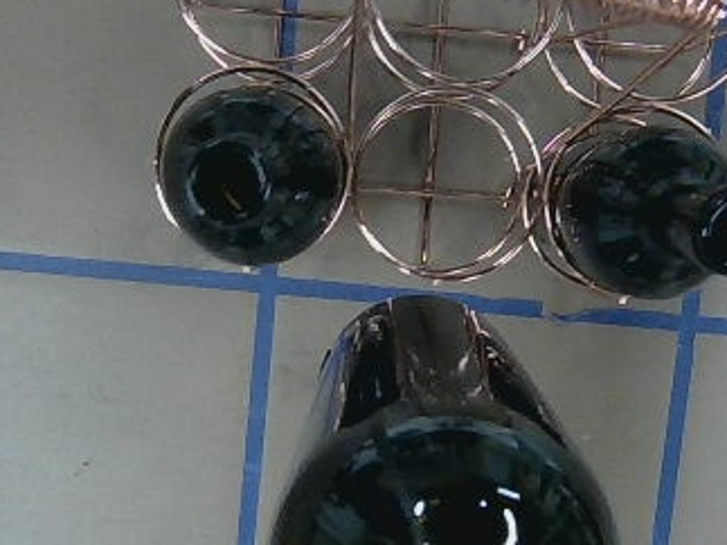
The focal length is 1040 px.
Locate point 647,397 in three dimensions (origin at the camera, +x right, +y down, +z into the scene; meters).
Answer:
(0.161, 0.071, 0.581)

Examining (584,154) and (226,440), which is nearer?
(584,154)

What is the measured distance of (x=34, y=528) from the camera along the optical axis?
0.578 metres

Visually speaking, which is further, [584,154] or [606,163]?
[584,154]

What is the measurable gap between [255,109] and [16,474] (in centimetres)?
28.4

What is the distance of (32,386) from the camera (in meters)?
0.575

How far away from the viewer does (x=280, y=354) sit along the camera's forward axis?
576 millimetres

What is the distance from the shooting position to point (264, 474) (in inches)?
22.81

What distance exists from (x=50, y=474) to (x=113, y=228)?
0.141 metres

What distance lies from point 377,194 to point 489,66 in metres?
0.092

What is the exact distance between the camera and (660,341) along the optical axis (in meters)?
0.579

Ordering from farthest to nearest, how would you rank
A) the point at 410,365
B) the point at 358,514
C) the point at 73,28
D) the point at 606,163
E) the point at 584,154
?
the point at 73,28
the point at 584,154
the point at 606,163
the point at 410,365
the point at 358,514

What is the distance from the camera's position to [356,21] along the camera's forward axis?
1.851ft

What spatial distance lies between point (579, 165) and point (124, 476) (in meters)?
0.305

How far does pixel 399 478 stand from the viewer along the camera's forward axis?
0.189 meters

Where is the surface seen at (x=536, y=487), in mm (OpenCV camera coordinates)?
(32, 39, 187)

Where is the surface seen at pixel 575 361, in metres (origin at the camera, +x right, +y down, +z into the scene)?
(0.119, 0.050, 0.579)

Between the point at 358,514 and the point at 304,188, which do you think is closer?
the point at 358,514

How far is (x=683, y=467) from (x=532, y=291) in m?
0.135

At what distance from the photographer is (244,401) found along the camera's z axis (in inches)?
22.73

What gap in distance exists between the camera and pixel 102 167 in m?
0.570

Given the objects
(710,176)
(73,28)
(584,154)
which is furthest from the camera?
(73,28)

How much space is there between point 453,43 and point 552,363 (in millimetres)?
183
